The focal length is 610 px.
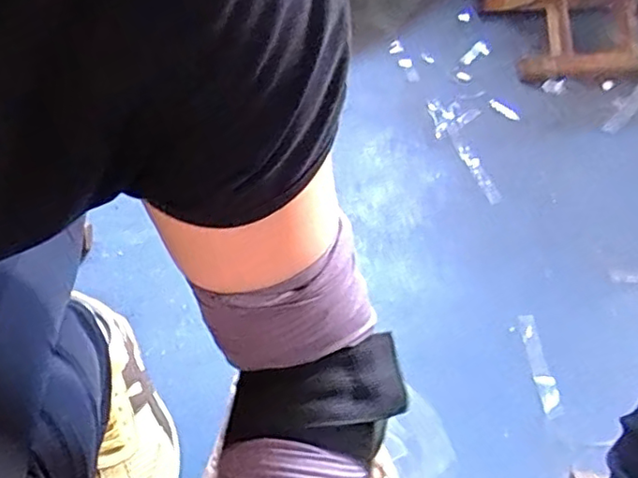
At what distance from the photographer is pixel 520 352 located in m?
0.706

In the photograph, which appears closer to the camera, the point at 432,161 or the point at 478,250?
the point at 478,250

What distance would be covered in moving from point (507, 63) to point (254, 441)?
958 mm

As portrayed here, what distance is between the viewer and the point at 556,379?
0.676 meters

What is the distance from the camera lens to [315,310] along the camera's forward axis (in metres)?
0.309

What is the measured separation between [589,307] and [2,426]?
2.282 feet

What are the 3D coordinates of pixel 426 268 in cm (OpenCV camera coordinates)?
(13.5, 4.1, 78.6)

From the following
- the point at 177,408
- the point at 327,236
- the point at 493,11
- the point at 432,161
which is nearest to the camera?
the point at 327,236

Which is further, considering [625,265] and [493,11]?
[493,11]

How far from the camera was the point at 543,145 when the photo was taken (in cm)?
99.0

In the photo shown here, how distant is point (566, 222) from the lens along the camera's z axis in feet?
2.807

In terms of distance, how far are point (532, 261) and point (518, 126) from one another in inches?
11.54

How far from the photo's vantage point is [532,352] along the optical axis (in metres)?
0.704

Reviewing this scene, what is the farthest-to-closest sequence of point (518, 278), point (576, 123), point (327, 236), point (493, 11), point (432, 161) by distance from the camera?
point (493, 11) → point (576, 123) → point (432, 161) → point (518, 278) → point (327, 236)

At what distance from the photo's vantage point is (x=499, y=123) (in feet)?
3.342

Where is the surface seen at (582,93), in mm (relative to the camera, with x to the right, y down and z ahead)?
(435, -239, 1067)

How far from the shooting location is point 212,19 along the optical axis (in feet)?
0.613

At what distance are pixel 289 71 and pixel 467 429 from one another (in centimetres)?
51.8

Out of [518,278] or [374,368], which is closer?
[374,368]

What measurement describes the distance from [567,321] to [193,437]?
0.462 meters

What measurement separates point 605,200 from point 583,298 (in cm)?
17.9

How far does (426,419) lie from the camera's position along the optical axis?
1.829ft

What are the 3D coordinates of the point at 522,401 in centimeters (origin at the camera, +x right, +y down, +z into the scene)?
(21.8, 17.9, 66.3)
